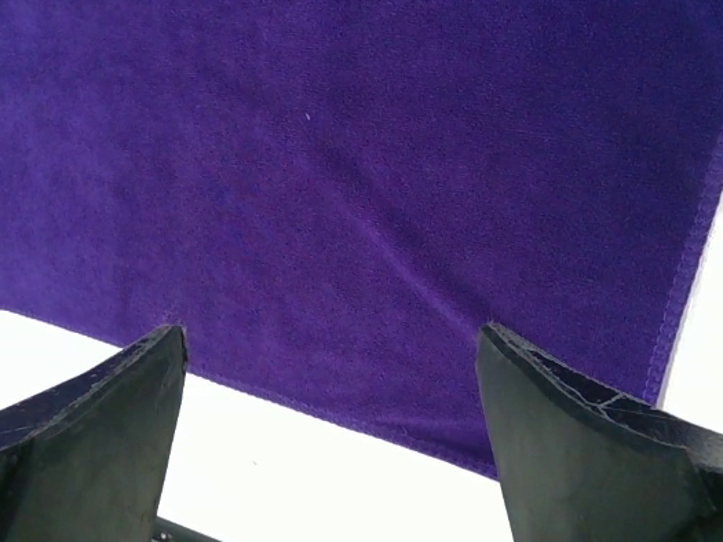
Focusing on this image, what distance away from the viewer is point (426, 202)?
23.8 centimetres

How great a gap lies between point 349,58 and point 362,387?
0.14m

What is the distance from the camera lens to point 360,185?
0.807ft

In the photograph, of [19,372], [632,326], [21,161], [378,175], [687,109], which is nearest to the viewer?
[687,109]

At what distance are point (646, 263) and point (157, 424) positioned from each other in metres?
0.17

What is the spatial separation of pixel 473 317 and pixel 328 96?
0.350 feet

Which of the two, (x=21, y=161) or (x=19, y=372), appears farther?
(x=19, y=372)

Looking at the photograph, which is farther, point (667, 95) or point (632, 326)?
point (632, 326)

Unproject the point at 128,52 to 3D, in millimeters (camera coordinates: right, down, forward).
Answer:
(-109, -102, 271)

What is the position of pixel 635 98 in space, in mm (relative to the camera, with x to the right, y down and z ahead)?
(91, -57, 201)

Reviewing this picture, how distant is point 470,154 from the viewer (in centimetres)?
22.6

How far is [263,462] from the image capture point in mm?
311

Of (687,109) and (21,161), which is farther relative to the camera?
(21,161)

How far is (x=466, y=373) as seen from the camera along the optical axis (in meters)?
0.25

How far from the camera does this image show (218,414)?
1.032 ft

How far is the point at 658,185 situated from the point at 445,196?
7.4 cm

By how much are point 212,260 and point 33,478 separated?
21.7 cm

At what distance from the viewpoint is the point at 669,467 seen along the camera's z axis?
2.59 inches

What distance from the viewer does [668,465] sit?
67 millimetres

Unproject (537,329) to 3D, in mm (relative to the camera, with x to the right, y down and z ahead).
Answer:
(68, 23, 235)

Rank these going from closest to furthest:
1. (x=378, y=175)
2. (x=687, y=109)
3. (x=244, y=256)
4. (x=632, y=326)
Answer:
(x=687, y=109) → (x=632, y=326) → (x=378, y=175) → (x=244, y=256)

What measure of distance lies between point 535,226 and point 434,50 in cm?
7.5

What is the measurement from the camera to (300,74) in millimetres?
243
